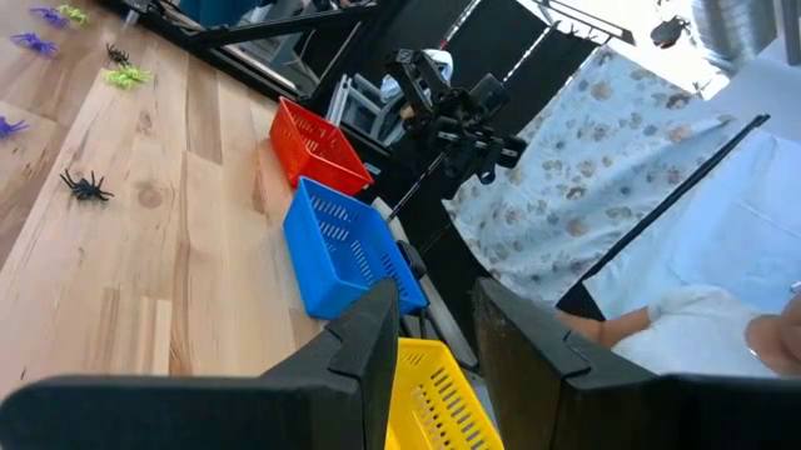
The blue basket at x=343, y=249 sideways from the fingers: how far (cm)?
left: 8.3
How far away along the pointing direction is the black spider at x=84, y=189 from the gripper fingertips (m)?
0.194
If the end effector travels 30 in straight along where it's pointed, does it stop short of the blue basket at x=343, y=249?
no
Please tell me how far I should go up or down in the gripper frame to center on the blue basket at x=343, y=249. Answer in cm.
down: 13.2
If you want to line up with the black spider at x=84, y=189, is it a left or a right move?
left
